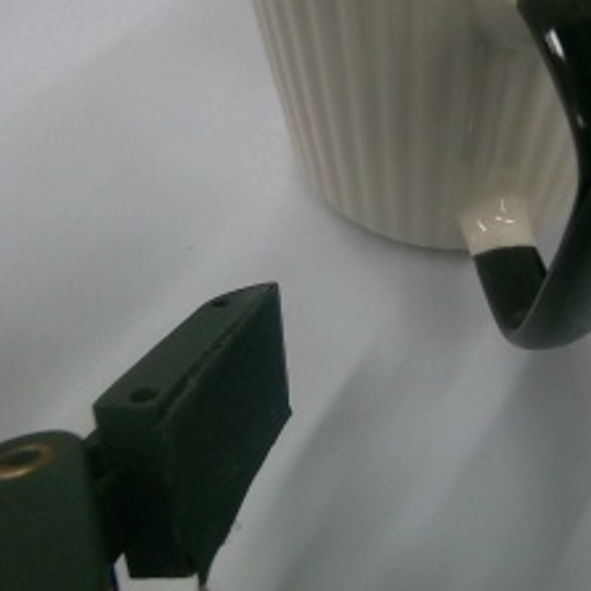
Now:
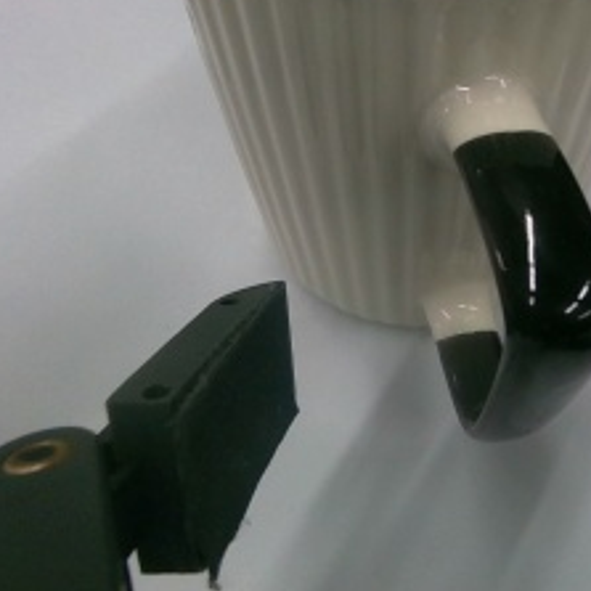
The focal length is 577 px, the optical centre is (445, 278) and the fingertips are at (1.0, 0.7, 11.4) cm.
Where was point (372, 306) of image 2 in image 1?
[404, 225]
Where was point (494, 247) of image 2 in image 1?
[570, 103]
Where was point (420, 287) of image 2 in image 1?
[457, 201]
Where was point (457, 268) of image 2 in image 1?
[498, 179]
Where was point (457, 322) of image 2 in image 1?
[493, 234]
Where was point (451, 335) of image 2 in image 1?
[488, 249]
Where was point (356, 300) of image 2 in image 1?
[387, 219]
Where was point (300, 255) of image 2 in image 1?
[332, 171]
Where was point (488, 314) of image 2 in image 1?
[526, 227]
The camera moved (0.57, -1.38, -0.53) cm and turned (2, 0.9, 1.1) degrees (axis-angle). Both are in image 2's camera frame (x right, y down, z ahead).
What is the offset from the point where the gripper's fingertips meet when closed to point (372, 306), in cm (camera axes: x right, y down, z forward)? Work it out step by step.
In image 1: (404, 225)
Lens distortion: small
Without the rotation = (404, 225) rotated by (-2, -0.9, -1.1) degrees = (394, 246)
Parallax in y = 246 - 306 = -60 px
Pixels from centre = 246 - 278 = -32 px
Depth = (focal length * move down - pixels from centre * move ahead) / parallax = (577 * (-1.38) - (-32) * (-0.53)) / (-60) = (-796.26 - 16.96) / (-60) = -813.22 / (-60) = 13.6 cm
Right of the camera = (x - centre x) * depth / focal length = (372 - 445) * 13.6 / 577 = -1.7 cm
Down from the camera = (y - centre y) * depth / focal length = (306 - 278) * 13.6 / 577 = 0.7 cm
From the fingertips = (right, down, depth) - fingertips = (-1.7, 0.7, 13.6) - (1.0, 0.7, 11.4) = (-2.7, 0.0, 2.2) cm
Between the fingers? no
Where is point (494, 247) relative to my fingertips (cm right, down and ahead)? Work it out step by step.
In image 1: (570, 103)
Lens distortion: small
Without the rotation = (570, 103) rotated by (-2, -0.9, -1.1) degrees = (556, 123)
Parallax in y = 123 - 247 = -124 px
Pixels from centre = 123 - 278 = -155 px
Depth = (focal length * move down - pixels from centre * move ahead) / parallax = (577 * (-1.38) - (-155) * (-0.53)) / (-124) = (-796.26 - 82.15) / (-124) = -878.41 / (-124) = 7.1 cm
Right of the camera = (x - centre x) * depth / focal length = (494 - 445) * 7.1 / 577 = 0.6 cm
Down from the camera = (y - centre y) * depth / focal length = (247 - 278) * 7.1 / 577 = -0.4 cm
From the fingertips = (right, down, depth) - fingertips = (0.6, -0.4, 7.1) - (1.0, 0.7, 11.4) = (-0.4, -1.1, -4.3) cm
Between the fingers? no
